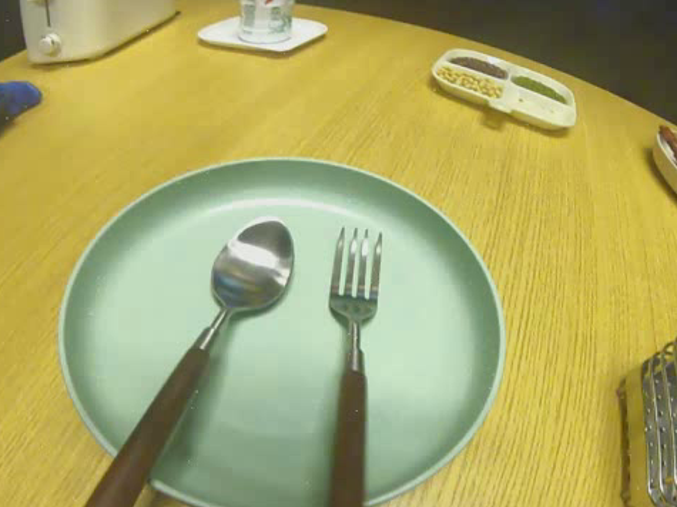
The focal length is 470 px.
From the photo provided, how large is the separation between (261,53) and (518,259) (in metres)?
0.40

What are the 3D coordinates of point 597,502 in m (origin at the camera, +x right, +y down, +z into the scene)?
(0.129, 0.131, 0.170)

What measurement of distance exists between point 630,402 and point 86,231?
342mm

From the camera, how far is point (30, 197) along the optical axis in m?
0.30

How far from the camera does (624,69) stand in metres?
0.53

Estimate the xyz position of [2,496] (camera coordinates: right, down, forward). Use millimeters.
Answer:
(-163, 122, 149)

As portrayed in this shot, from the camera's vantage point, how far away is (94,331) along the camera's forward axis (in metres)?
0.20

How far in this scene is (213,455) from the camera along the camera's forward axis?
0.17 meters

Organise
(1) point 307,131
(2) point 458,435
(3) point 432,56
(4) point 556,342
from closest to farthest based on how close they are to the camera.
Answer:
(2) point 458,435
(4) point 556,342
(1) point 307,131
(3) point 432,56

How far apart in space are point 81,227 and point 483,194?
27.2 centimetres

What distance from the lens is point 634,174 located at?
36.8cm

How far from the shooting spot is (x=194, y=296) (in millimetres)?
232

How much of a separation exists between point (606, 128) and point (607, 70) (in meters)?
0.22

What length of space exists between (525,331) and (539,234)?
0.283 feet

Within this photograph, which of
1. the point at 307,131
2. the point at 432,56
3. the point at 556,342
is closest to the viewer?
the point at 556,342

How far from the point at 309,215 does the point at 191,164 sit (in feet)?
0.38

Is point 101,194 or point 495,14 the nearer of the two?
point 101,194

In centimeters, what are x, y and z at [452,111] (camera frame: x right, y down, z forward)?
(10.0, -14.9, 39.4)

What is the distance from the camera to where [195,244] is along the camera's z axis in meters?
0.26

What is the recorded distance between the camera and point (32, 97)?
37.4 centimetres

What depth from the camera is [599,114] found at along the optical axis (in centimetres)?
45.7

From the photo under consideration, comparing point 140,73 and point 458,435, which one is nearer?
point 458,435

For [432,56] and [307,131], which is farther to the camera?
[432,56]
